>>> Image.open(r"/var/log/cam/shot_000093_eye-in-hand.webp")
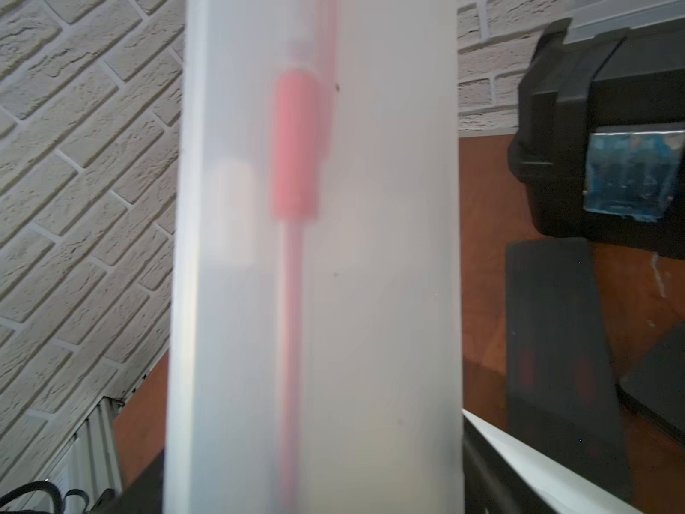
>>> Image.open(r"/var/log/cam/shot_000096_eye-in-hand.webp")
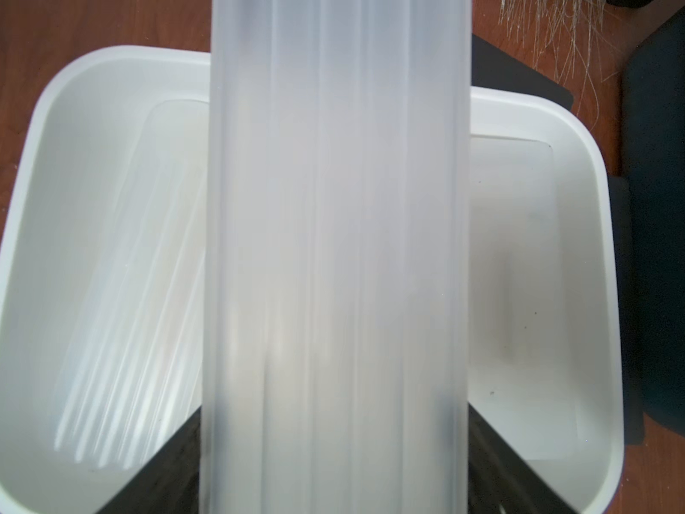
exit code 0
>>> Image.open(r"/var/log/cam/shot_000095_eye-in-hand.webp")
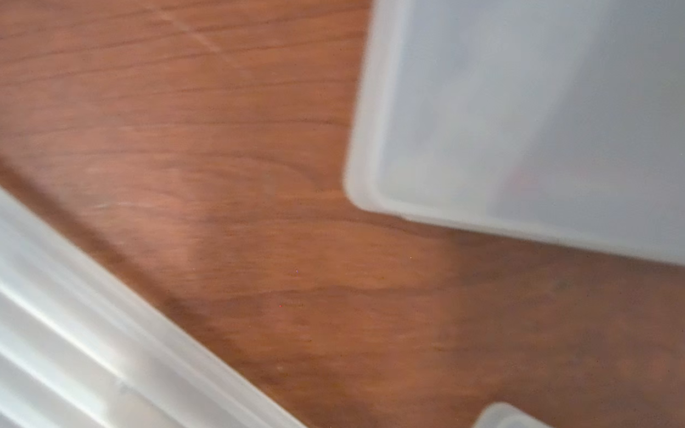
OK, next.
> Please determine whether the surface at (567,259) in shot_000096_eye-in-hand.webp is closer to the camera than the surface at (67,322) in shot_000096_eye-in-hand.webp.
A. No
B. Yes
A.
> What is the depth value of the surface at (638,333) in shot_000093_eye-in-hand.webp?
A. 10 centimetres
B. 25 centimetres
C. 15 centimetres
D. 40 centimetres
B.
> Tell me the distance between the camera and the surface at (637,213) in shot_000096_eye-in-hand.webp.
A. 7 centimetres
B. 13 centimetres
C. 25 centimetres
C.
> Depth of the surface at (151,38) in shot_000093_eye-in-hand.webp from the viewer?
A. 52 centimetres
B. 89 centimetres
A.
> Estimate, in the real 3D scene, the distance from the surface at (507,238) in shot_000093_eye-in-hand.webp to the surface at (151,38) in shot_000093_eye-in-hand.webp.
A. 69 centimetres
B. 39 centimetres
A.
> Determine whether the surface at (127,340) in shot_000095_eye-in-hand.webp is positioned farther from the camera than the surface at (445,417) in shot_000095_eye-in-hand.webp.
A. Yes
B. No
B.
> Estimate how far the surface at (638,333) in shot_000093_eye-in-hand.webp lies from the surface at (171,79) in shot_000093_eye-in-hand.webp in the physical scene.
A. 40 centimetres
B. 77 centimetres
B.
